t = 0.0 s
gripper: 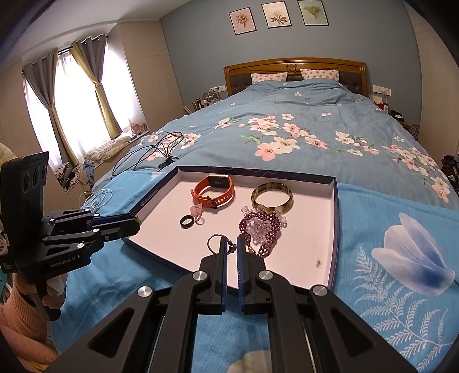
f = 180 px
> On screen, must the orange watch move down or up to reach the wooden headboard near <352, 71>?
up
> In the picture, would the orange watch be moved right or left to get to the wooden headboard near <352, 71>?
right
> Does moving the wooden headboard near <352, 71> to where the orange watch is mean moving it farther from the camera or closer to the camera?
closer
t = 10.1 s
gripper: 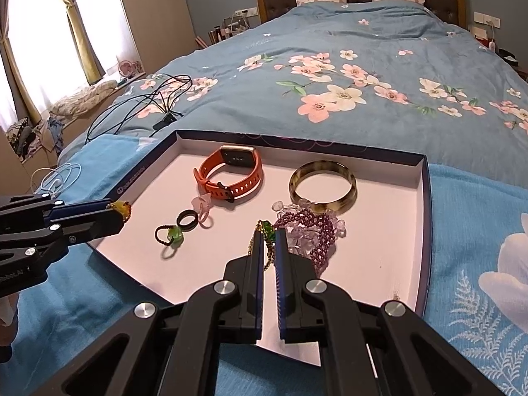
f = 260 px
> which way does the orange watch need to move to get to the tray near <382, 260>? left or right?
right
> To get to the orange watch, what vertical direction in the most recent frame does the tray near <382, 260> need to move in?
up
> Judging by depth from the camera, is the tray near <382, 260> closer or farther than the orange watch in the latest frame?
closer
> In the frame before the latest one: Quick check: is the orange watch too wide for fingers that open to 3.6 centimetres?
yep
